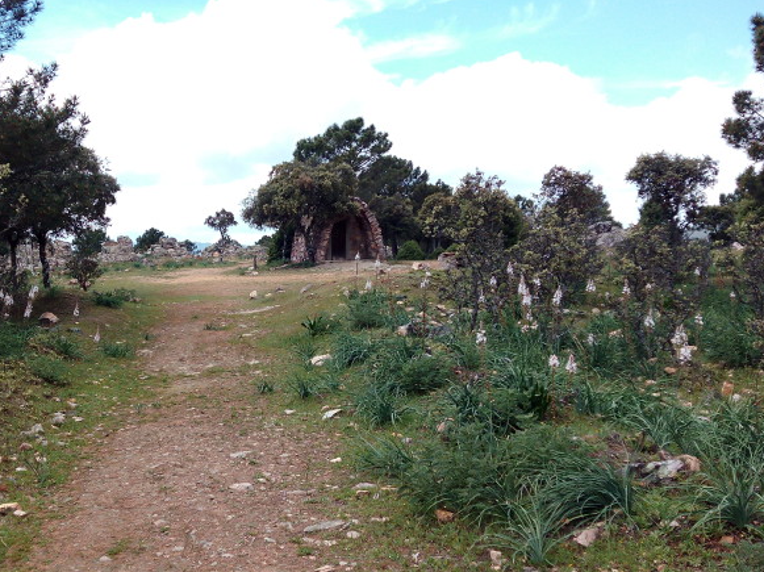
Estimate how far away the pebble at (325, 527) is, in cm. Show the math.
Edge pixels: (303, 529), (347, 523)
Physical size ≈ 36.9 cm
Size in pixels = √((347 − 303)² + (529 − 523)²) = 44 px
Focal length ≈ 660 px
Depth = focal length × physical size ÷ size in pixels = 660 × 36.9 ÷ 44 = 553.5 cm
